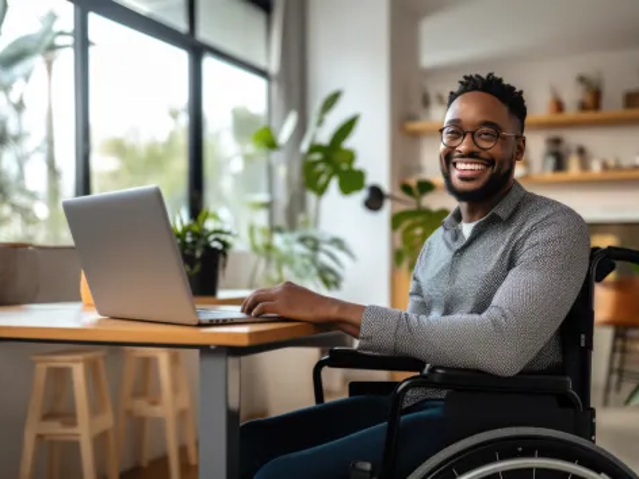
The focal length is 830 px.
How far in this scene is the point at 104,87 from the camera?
148 inches

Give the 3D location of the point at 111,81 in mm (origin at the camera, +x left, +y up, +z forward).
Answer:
(939, 713, 3805)

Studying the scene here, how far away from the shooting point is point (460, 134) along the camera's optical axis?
1617mm

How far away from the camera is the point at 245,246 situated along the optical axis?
16.5 feet

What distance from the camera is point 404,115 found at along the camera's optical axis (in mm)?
5721

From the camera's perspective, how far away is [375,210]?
5.18m

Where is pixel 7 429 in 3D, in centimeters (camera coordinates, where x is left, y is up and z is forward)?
(105, -64, 286)

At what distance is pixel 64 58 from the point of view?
136 inches

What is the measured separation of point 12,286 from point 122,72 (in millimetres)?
1903

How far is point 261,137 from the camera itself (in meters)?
4.66

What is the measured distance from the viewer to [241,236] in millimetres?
4992

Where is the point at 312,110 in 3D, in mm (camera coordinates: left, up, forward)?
(50, 873, 5618)

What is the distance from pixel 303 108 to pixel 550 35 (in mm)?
1762

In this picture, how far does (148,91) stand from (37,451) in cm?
193

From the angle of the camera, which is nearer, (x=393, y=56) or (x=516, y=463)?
(x=516, y=463)

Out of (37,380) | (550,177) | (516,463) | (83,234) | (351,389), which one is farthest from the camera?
(550,177)

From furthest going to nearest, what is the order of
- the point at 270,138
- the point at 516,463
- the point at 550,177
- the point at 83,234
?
the point at 550,177 → the point at 270,138 → the point at 83,234 → the point at 516,463

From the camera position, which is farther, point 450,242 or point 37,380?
point 37,380

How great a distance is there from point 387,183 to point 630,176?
1.62 metres

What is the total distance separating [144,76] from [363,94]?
5.77 feet

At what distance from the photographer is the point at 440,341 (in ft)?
4.45

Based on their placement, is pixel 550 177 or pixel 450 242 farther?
pixel 550 177

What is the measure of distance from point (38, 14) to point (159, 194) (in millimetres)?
2233
